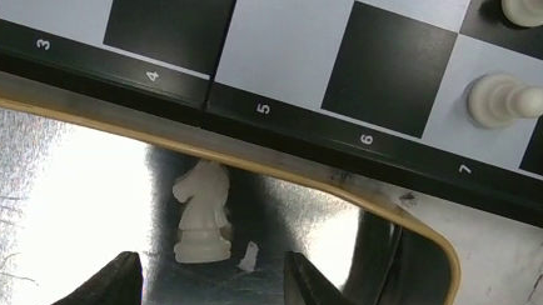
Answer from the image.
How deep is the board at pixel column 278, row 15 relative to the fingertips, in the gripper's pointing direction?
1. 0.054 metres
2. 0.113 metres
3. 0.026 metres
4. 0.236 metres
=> 1
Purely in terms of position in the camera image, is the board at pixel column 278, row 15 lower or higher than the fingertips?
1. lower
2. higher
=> 2
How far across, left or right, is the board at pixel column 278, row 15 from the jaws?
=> Right by 0.019 metres
